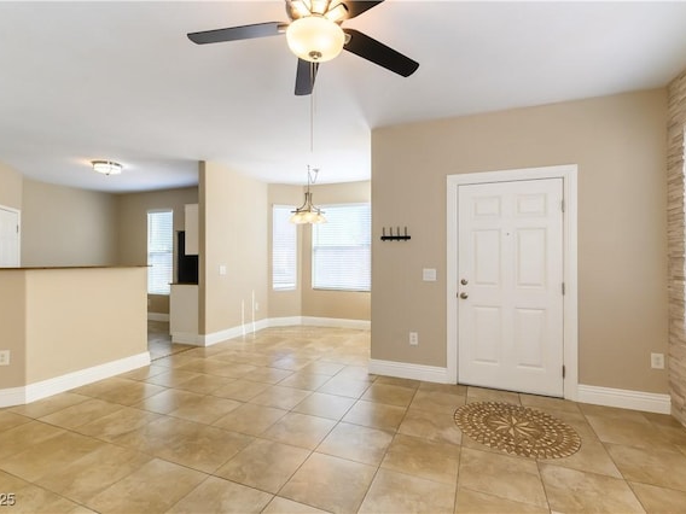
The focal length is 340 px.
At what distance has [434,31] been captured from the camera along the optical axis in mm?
2219

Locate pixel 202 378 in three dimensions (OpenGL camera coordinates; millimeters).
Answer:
(-1559, -1340, -3746)

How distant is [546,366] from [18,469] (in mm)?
4158

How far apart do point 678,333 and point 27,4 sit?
506 centimetres

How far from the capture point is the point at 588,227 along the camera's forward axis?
3197 mm

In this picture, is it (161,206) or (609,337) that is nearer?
(609,337)

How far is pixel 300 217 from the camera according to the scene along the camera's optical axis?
4668mm

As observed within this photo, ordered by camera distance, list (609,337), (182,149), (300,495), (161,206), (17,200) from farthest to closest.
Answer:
(161,206) → (17,200) → (182,149) → (609,337) → (300,495)

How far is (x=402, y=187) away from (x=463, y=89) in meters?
1.13

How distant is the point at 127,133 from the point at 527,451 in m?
4.94

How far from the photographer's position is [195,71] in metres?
2.66

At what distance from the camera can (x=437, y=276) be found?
3.70m

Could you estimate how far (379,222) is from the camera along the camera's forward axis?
3.93m

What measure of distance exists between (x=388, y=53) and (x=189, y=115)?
243 cm

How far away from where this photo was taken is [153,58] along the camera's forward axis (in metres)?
2.47

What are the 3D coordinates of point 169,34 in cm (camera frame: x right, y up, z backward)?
(-113, 145, -221)

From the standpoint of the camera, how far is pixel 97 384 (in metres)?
3.55

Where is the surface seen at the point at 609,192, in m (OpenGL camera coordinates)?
(2.38, 0.58, -3.15)

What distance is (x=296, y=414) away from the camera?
289 centimetres

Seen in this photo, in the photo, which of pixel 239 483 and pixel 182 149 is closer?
pixel 239 483

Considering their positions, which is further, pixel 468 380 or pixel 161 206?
pixel 161 206

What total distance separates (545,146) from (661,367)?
85.4 inches

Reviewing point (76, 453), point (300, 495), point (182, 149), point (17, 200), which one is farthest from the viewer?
point (17, 200)
